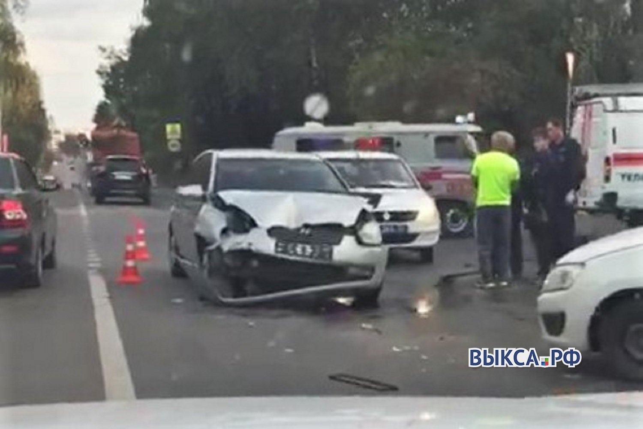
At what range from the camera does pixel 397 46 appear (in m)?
38.9

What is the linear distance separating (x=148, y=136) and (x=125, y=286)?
44.4m

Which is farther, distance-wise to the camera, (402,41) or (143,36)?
(143,36)

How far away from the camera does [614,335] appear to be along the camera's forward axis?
8.53 m

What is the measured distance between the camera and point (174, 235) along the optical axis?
49.8 feet

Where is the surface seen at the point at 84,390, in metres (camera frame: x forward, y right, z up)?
(8.24, -1.47, -1.09)

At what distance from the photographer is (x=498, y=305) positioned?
491 inches

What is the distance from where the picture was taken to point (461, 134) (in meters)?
22.8

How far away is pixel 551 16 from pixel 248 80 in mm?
11865

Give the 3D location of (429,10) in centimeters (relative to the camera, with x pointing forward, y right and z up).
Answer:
(4519, 368, 698)

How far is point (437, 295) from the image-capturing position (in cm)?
1358

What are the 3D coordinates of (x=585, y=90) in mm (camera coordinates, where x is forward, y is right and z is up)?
(24734, 4935, 2314)

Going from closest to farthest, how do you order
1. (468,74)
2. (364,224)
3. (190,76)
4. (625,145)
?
(364,224)
(625,145)
(468,74)
(190,76)

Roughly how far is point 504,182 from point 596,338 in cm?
507

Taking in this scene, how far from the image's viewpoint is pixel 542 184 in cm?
1356

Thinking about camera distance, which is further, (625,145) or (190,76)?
(190,76)

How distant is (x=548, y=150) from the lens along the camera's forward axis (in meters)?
13.4

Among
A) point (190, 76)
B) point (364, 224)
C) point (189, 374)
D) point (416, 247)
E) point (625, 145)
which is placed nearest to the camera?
point (189, 374)

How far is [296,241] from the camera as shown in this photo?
12016 millimetres

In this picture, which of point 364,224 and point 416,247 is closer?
point 364,224

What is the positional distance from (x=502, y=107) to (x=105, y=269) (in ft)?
68.8

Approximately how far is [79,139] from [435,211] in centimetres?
4255

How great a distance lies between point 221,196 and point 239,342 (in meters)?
2.68
